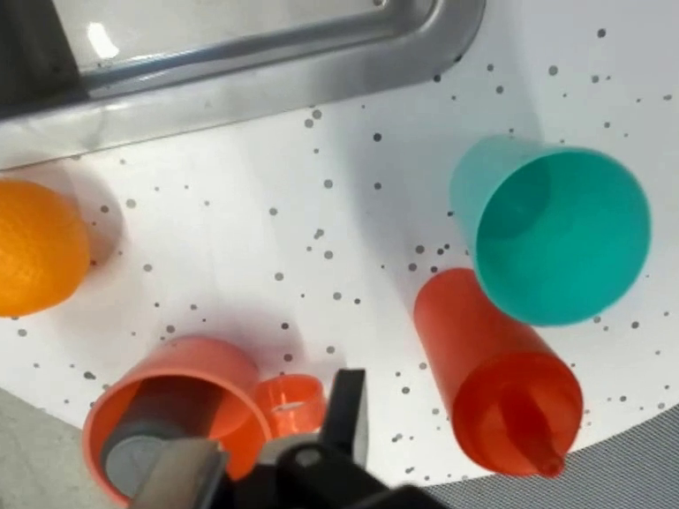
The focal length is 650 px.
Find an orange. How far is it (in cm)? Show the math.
Location: (6, 248)
Edge pixels: (10, 178), (10, 318)
Apparent size = 318 - 178 = 140 px
Physical size ~ 4.0 cm
Depth = focal length * physical size / apparent size = 650 * 4.0 / 140 = 18.6 cm
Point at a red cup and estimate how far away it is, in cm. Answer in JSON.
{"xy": [189, 352], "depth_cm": 21.5}
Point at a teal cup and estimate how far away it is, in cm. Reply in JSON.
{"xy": [564, 237], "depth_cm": 18.7}
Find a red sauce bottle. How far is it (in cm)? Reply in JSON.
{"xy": [486, 371], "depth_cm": 16.2}
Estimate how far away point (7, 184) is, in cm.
18.6
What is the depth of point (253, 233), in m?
0.220
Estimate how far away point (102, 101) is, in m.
0.199
